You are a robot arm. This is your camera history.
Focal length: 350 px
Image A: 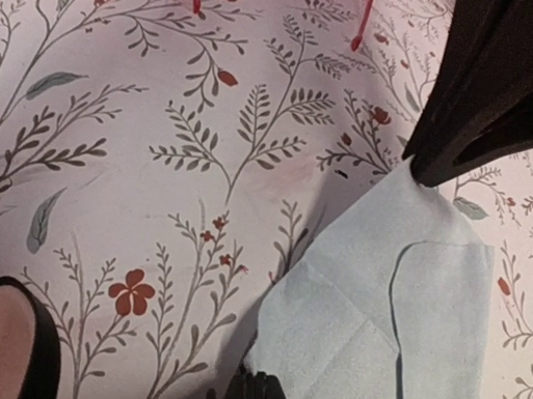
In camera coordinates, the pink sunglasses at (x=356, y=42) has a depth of 20.3 cm.
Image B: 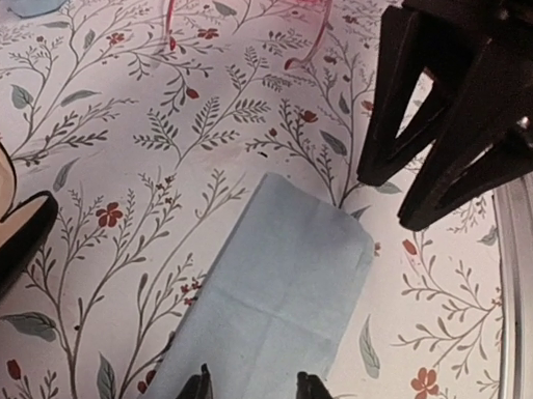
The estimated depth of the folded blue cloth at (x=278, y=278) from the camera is 16.9 cm.
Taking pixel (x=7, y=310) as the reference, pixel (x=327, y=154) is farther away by 9.1 cm.
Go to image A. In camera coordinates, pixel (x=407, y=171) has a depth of 12.5 cm.
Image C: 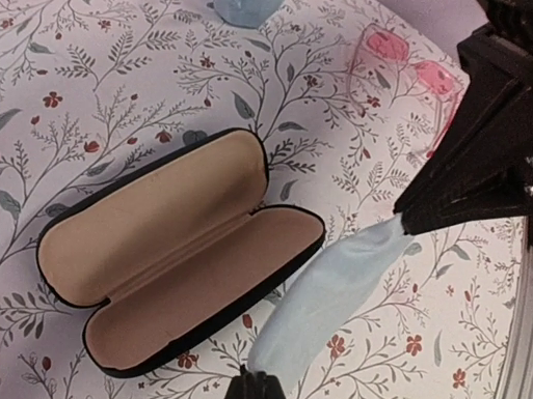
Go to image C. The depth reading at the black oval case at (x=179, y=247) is 21.3 cm.
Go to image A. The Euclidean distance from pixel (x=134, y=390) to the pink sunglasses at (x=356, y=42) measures 21.4 cm.
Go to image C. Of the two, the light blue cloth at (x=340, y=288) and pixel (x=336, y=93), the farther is pixel (x=336, y=93).
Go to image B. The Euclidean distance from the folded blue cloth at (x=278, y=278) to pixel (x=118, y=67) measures 18.2 cm.
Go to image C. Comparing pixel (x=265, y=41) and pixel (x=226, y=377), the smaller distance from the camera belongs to pixel (x=226, y=377).
